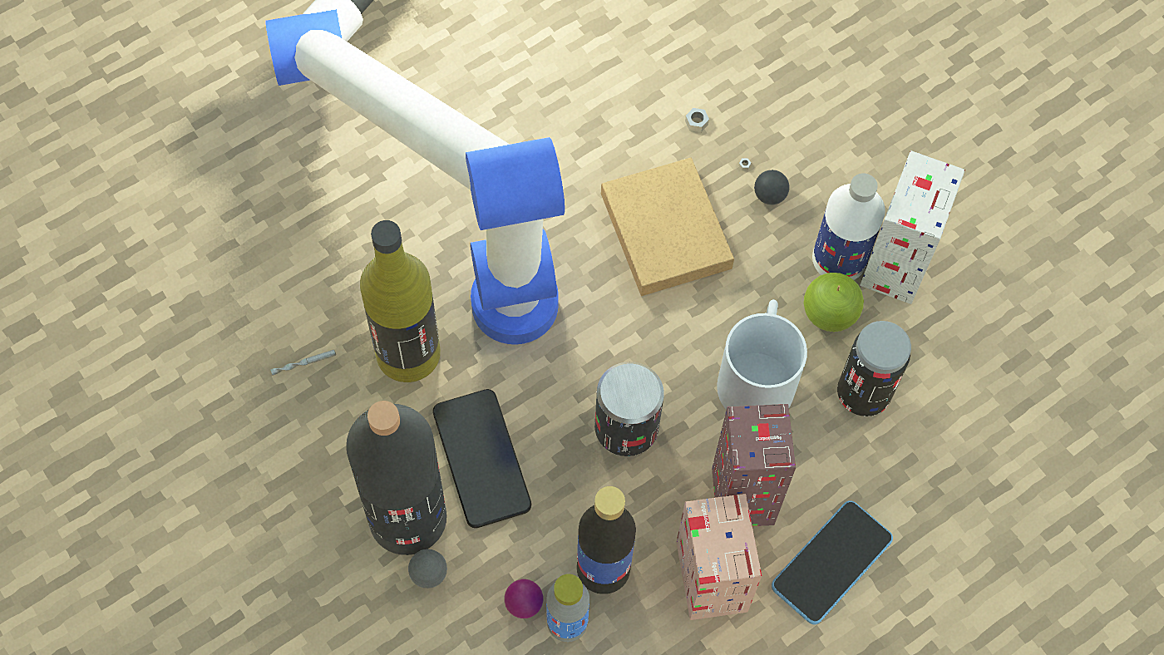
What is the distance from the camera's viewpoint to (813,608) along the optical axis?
1890 mm

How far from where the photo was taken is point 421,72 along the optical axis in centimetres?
218.2

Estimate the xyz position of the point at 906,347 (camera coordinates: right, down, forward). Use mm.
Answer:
(356, 21, 1881)

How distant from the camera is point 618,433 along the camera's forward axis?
1905 mm

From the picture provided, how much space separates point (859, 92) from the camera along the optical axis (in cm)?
218.0

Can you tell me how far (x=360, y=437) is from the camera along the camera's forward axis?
66.59 inches

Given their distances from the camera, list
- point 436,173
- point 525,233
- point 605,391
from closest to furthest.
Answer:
1. point 525,233
2. point 605,391
3. point 436,173

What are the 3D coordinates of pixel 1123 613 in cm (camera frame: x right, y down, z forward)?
(60.0, 31.7, 190.2)

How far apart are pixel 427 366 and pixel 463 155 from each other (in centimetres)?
34.2

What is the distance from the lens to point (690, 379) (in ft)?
6.598

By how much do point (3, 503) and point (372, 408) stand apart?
543mm

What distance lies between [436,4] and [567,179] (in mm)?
310

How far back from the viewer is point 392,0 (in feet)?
7.308

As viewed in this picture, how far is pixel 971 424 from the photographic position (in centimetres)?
199.3

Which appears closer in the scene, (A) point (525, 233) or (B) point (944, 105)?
(A) point (525, 233)

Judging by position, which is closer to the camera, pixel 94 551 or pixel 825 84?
pixel 94 551

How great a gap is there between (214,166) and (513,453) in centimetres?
53.2

